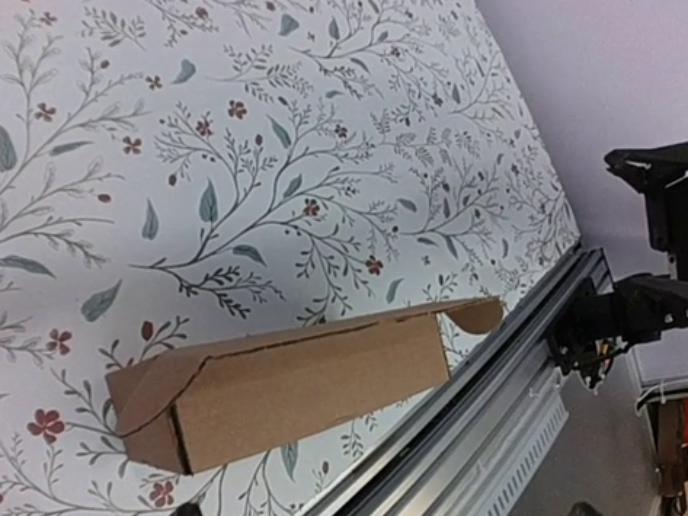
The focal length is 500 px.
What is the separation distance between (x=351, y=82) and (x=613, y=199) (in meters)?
0.512

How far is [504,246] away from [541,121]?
13.08 inches

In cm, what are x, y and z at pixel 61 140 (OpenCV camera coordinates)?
(-17.5, -7.4, 26.9)

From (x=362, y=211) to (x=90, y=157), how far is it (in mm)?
228

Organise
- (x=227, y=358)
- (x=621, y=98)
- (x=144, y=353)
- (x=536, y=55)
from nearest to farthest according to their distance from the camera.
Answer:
1. (x=227, y=358)
2. (x=144, y=353)
3. (x=621, y=98)
4. (x=536, y=55)

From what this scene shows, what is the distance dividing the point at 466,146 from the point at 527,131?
0.667ft

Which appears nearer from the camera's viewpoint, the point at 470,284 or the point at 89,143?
the point at 89,143

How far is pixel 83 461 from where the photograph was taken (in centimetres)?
23.0

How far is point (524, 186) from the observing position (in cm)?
64.7

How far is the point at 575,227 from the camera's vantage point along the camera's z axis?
0.735m

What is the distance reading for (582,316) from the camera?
600 mm

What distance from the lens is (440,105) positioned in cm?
55.3

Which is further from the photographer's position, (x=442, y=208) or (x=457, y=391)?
(x=442, y=208)

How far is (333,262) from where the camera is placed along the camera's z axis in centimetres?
38.7

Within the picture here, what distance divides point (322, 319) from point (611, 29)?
2.151 ft

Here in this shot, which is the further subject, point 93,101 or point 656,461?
point 656,461

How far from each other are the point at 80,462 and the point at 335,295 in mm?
219

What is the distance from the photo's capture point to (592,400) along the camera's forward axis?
2.067 ft

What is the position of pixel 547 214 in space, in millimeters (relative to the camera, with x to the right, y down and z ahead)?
(294, -66, 676)

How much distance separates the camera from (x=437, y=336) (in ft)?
0.984

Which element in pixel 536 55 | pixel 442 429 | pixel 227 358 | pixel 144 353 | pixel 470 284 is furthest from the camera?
pixel 536 55

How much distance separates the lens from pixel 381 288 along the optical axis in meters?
0.414

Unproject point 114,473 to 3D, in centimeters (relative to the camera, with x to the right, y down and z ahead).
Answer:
(-13.0, 11.8, 23.9)
